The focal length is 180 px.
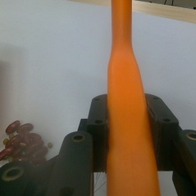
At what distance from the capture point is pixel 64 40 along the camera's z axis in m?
0.29

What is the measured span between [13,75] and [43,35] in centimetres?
10.2

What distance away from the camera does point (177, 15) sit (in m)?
0.35

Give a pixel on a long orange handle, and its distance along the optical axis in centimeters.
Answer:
[125, 107], 9.1 centimeters

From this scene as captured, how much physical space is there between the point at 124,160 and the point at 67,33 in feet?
0.92

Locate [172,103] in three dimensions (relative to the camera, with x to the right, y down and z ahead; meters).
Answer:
(0.081, 0.005, 0.189)

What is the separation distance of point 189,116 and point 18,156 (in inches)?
6.58

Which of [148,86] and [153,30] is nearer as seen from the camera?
[148,86]

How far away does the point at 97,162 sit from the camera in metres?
0.08

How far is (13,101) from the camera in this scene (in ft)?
0.71

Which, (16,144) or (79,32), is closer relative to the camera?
(16,144)

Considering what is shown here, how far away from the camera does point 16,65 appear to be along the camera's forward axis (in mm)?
263

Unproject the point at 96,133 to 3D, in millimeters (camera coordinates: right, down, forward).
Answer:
(-1, 15, 77)

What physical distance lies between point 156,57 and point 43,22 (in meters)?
0.23

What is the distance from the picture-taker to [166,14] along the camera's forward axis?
356 millimetres

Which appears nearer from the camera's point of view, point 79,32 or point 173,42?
point 173,42

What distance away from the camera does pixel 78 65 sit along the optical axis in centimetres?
24.7

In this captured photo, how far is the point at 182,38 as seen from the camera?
0.866 feet
